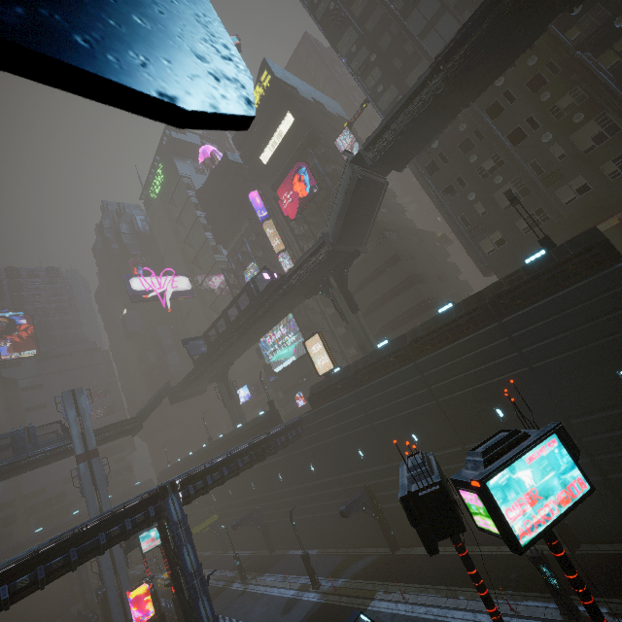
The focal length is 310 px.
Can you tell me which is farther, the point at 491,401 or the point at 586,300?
the point at 491,401

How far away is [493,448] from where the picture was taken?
7.46 metres

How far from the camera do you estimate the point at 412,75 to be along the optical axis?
101ft

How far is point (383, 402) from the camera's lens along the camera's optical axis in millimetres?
23594

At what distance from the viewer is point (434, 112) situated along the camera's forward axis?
70.1 feet

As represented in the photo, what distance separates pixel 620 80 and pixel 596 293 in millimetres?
16600

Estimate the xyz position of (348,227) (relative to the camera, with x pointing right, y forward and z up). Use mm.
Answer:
(3203, 26625, 7114)

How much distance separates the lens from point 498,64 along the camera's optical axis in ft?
65.5

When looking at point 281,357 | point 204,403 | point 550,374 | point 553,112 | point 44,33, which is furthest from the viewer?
point 204,403

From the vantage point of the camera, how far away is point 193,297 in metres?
72.8

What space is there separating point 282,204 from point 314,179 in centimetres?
621

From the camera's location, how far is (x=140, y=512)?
19797mm

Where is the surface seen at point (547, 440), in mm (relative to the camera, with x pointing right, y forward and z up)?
(5642, 7414, -3093)

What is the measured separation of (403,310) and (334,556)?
24.2 metres

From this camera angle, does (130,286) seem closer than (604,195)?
No

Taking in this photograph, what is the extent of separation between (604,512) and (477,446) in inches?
583

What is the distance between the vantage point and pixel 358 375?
25.5 meters

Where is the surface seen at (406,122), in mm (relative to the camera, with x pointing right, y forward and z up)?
(6512, 21156, 12793)

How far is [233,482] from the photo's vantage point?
40406mm

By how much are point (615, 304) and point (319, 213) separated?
3242 centimetres

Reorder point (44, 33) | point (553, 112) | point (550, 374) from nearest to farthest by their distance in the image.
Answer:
point (44, 33)
point (550, 374)
point (553, 112)

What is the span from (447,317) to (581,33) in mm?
21766

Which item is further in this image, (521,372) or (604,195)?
(604,195)
